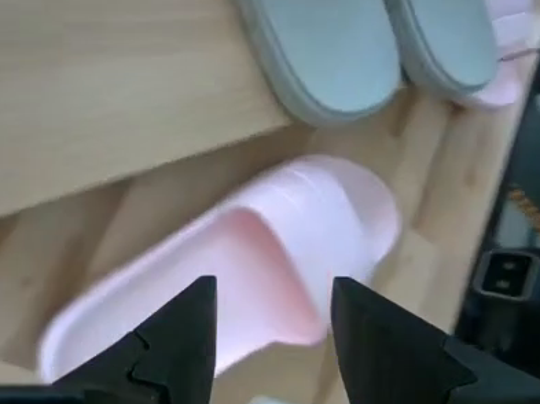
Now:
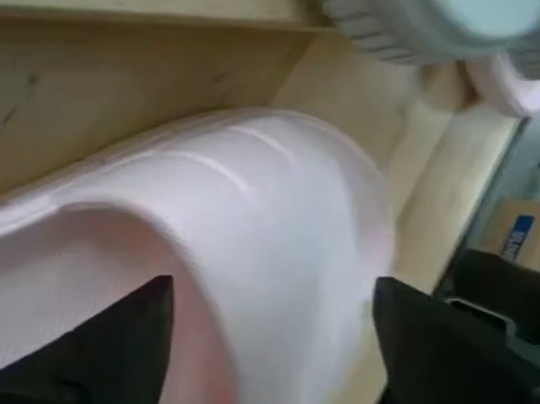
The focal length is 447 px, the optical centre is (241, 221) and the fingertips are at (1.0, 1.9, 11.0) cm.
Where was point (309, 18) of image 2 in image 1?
[290, 118]
